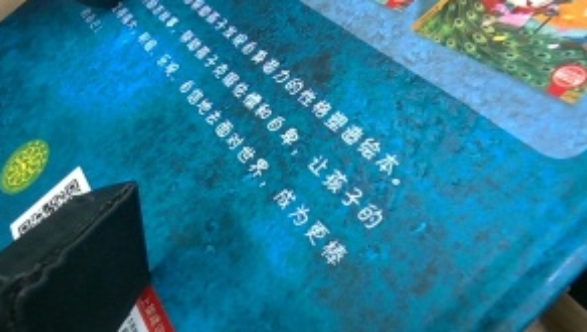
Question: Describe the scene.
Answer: A mottled blue printed surface, which looks like the back of a children's picture book, fills most of the view, with lines of white Chinese text running diagonally across it. A colorful illustration with green peacock-like feathers is at the upper right, and a yellow-green oval emblem is at the left. A dark, blocky gripper finger covers part of a code and a red label at the lower left.

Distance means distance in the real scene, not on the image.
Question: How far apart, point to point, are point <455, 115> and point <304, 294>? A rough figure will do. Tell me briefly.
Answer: I get 4 centimetres.

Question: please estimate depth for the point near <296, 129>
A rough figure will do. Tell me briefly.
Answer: About 9 centimetres.

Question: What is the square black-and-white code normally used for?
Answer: Scanning with a phone or reader

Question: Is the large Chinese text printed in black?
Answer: No, it is printed in white.

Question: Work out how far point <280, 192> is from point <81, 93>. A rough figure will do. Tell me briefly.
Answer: ~8 centimetres

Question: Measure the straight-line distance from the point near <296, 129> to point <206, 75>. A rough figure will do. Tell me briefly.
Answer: 3 centimetres

